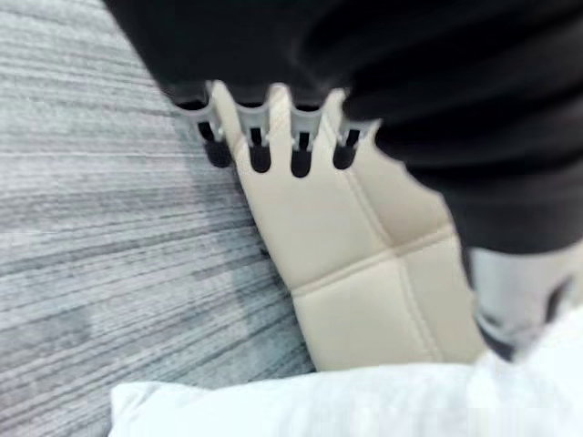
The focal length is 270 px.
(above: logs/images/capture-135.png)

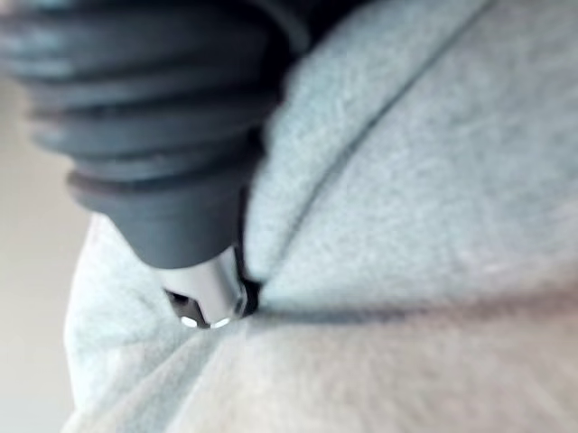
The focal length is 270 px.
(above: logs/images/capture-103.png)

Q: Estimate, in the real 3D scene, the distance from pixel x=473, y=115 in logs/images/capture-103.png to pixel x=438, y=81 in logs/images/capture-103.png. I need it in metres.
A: 0.015 meters
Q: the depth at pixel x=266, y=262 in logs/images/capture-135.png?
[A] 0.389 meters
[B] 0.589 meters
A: A
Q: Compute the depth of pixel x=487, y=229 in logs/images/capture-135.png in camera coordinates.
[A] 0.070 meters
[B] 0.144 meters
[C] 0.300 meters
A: A
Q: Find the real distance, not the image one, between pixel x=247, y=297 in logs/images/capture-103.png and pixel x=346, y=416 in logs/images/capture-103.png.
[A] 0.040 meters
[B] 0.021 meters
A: A
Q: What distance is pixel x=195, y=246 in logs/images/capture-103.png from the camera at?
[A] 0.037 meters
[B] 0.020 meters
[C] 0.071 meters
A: C
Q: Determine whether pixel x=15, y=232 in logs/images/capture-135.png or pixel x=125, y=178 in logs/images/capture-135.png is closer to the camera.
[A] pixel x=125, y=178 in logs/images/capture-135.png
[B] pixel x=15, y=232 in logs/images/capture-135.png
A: B
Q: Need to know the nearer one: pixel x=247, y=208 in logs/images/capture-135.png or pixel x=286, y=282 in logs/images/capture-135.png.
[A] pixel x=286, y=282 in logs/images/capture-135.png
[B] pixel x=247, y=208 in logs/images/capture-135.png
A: A
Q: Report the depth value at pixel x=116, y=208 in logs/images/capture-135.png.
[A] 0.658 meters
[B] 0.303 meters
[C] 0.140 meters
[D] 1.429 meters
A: B
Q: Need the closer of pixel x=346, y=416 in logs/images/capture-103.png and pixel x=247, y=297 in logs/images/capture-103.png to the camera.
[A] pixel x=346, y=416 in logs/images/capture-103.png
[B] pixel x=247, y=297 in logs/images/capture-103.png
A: A
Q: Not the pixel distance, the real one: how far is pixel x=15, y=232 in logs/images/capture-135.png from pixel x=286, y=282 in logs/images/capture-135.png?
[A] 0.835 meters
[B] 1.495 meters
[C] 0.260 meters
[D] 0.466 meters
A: C
